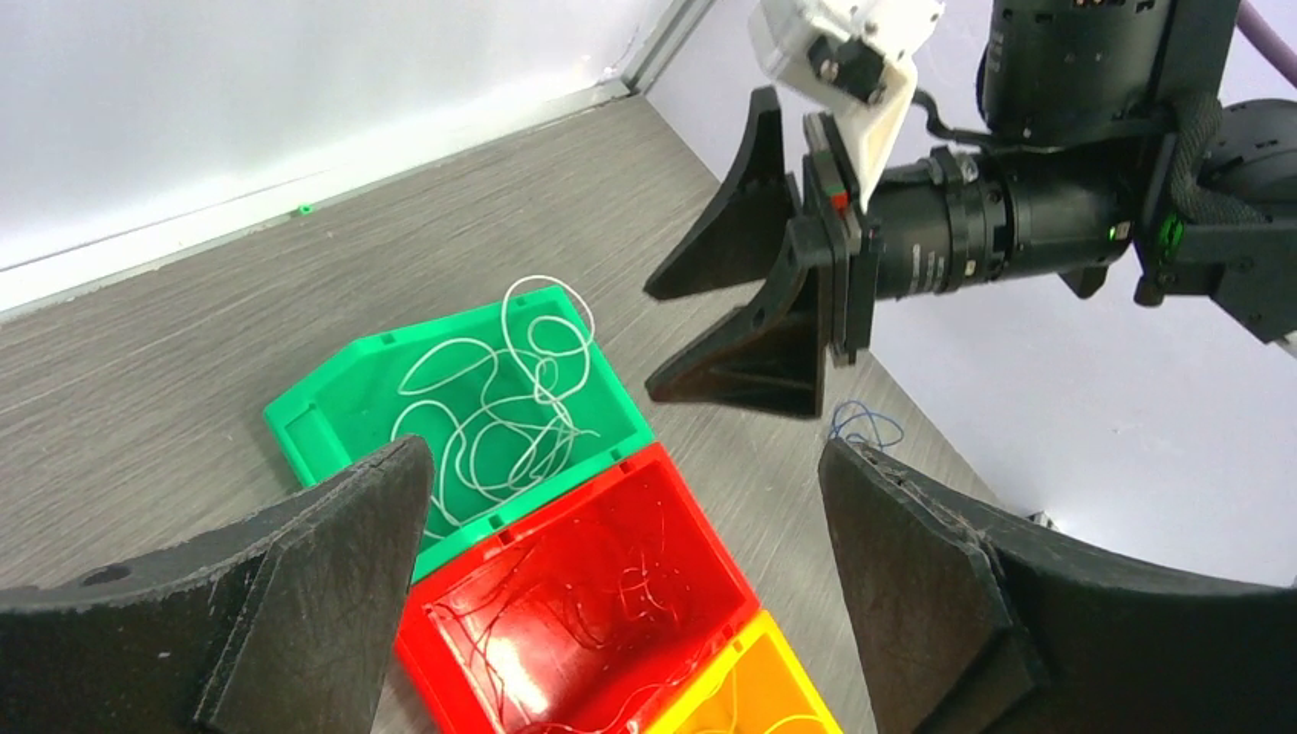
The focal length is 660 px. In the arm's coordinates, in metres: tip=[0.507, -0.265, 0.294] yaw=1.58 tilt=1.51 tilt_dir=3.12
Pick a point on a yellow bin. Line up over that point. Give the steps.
Yellow bin: at (750, 696)
Where the gripper would land: (366, 672)
Offset right in the image ≈ 0.227 m
Offset up in the image ≈ 0.004 m
Image right, in the arm's axes = (cos(yaw), sin(yaw)) = (cos(1.58), sin(1.58)) = (-0.009, 1.000)
Image up, in the arm's axes = (-sin(yaw), cos(yaw)) = (-1.000, -0.009)
Move = offset right × image right + offset up × image up = 0.227 × (-0.009, 1.000) + 0.004 × (-1.000, -0.009) = (-0.006, 0.227) m
Target = tip + move = (0.507, -0.265) + (-0.006, 0.227) = (0.501, -0.038) m
Distance to move = √((-0.006)² + 0.227²) = 0.227 m
Already lined up (within 0.02 m)? 0.227 ≥ 0.02, so no
